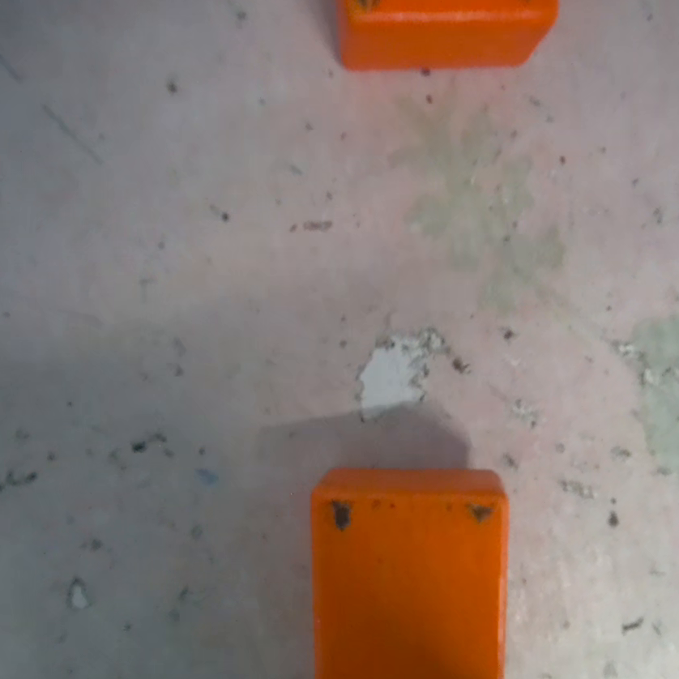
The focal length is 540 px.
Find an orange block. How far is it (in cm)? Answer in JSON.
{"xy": [406, 529], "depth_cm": 7.7}
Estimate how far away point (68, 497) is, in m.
0.08
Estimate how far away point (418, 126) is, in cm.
8.3
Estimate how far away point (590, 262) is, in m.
0.09
